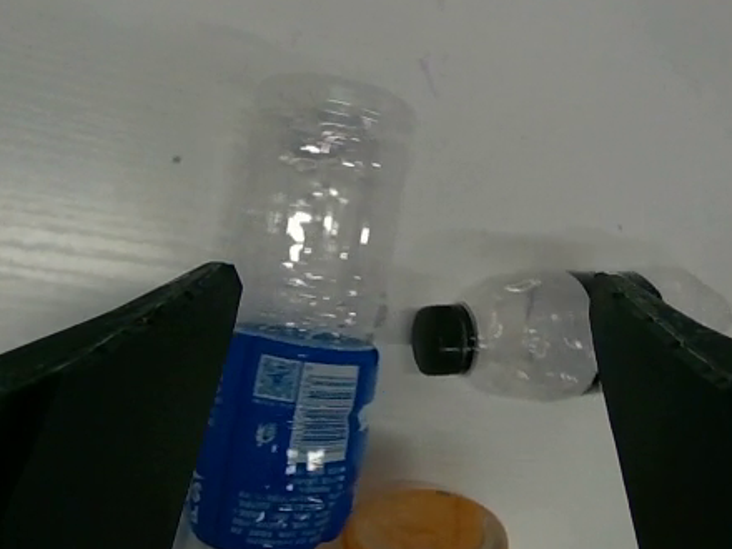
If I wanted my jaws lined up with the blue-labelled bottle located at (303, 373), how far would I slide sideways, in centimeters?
left: 3.8 cm
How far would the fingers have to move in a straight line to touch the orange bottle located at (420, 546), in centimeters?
14.4 cm
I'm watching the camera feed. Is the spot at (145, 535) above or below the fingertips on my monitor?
below
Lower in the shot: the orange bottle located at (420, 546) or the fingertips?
the orange bottle located at (420, 546)
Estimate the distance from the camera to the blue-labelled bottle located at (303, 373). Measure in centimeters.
21.6 cm
